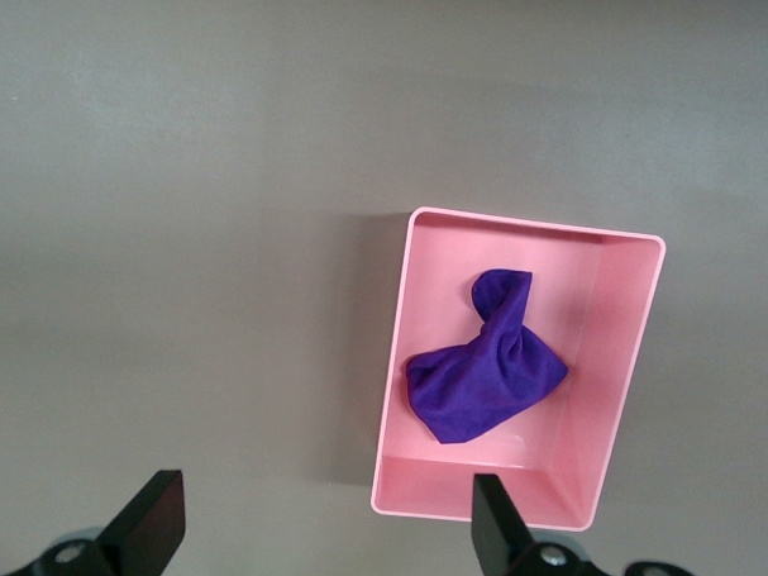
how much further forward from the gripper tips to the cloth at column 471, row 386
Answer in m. 0.375 m.
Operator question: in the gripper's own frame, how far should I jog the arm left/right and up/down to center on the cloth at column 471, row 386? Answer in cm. The alignment correction needed for the cloth at column 471, row 386 in the gripper's frame is 13.1 cm right and 7.5 cm down.
